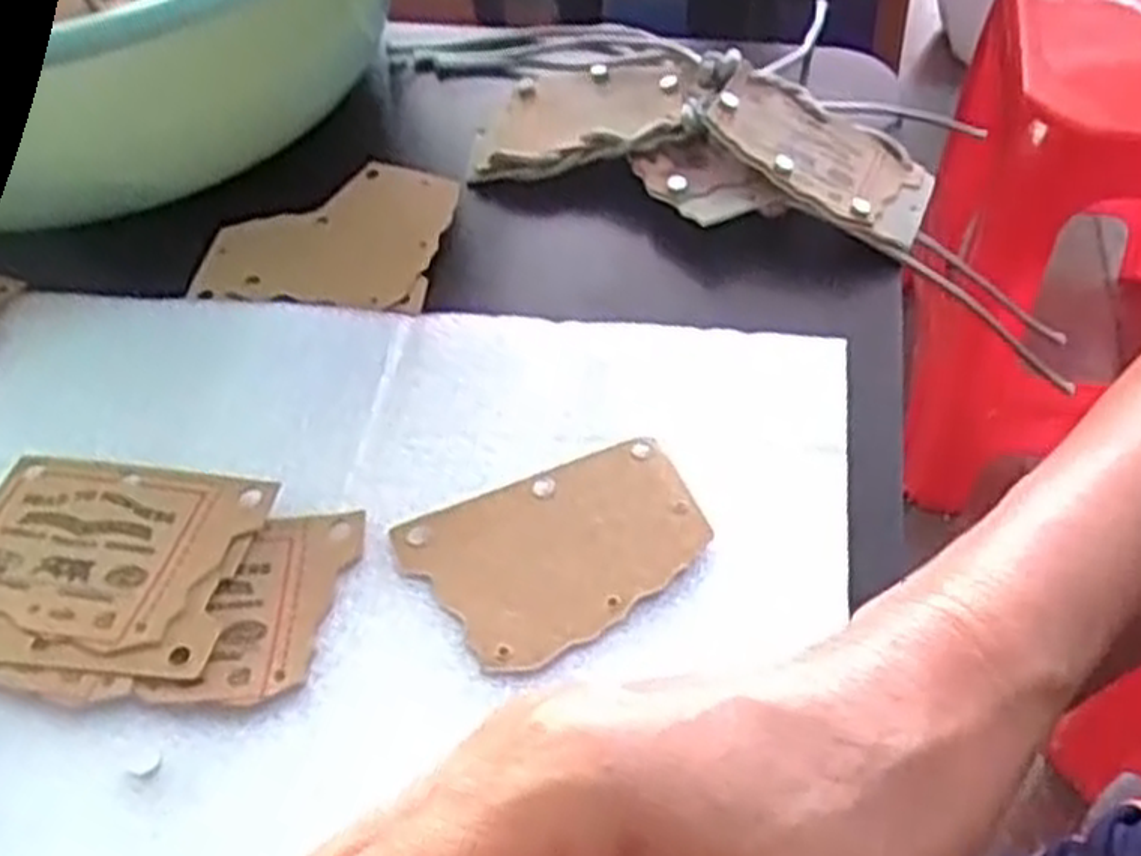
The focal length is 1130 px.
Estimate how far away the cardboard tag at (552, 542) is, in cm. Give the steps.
Edges: (439, 605), (701, 509)
Physical span: about 7.5 cm
Span in the image = sqrt((701 - 439)^2 + (605 - 509)^2) = 279 px
Distance = focal length * physical span / span in the image = 1130 * 7.5 / 279 = 30.4 cm
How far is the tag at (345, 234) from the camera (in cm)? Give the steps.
Edges: (187, 292), (460, 186)
Physical span: about 10.4 cm
Span in the image = sqrt((460 - 187)^2 + (292 - 186)^2) = 293 px
Distance = focal length * physical span / span in the image = 1130 * 10.4 / 293 = 40.1 cm
